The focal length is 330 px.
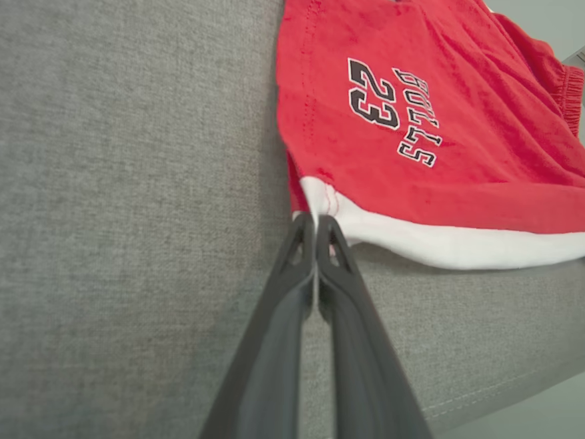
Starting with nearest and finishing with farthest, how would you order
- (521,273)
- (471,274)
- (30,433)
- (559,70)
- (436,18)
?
(30,433), (471,274), (521,273), (436,18), (559,70)

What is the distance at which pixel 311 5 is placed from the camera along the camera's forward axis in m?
0.154

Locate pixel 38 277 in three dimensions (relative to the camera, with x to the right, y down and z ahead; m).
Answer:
(-0.062, 0.014, 0.080)

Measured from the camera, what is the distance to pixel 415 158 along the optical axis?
6.32 inches

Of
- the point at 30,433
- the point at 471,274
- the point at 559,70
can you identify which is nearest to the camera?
the point at 30,433

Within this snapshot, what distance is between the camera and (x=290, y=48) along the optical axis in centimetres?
14.0

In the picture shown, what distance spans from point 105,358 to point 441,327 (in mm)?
133

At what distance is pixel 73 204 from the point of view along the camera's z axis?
0.087 meters

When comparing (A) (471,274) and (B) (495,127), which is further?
(B) (495,127)

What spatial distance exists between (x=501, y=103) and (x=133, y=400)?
0.870 feet

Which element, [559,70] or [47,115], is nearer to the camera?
[47,115]

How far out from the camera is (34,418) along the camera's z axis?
2.93 inches

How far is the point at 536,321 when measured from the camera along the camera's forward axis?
19.1 cm

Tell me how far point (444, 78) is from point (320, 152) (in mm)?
132

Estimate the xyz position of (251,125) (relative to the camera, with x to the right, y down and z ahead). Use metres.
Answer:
(-0.015, -0.035, 0.119)

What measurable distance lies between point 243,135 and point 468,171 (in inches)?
5.21

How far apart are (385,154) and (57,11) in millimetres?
133

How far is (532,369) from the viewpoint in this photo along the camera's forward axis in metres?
0.185

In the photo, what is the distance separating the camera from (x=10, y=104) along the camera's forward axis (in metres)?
0.084

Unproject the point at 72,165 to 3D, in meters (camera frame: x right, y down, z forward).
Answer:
(-0.060, -0.015, 0.088)

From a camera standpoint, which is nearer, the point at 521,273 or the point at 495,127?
the point at 521,273

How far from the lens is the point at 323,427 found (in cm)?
10.9

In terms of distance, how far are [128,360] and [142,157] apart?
57 mm
